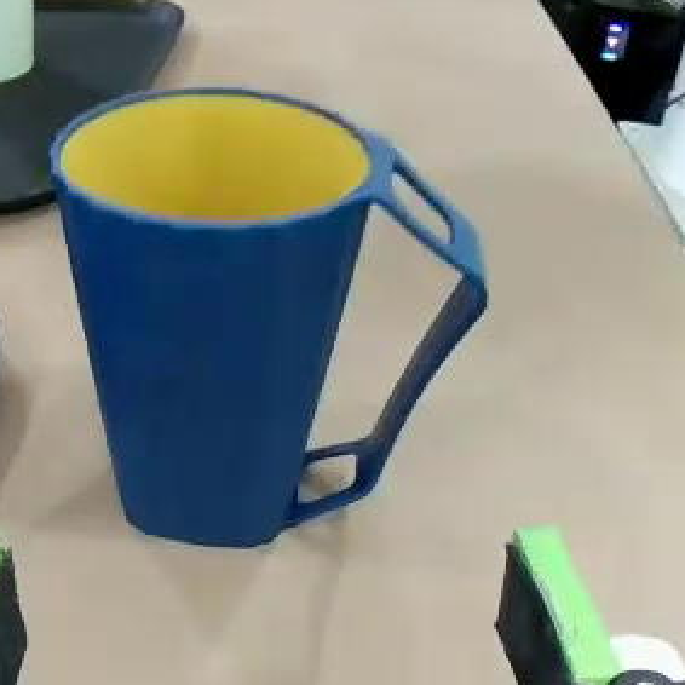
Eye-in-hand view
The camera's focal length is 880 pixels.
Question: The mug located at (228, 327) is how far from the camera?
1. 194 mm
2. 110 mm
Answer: 1

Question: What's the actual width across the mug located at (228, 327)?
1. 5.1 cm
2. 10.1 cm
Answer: 2

